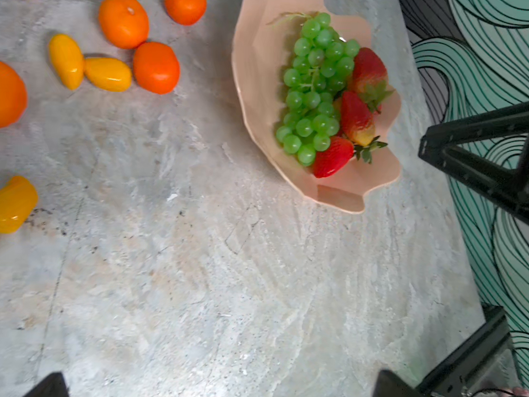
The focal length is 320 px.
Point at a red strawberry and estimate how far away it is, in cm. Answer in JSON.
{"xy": [335, 156], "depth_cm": 34.8}
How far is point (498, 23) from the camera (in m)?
0.537
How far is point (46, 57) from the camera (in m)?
0.263
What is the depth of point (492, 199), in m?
0.192
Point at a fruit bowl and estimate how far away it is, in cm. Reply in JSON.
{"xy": [264, 38], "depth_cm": 35.8}
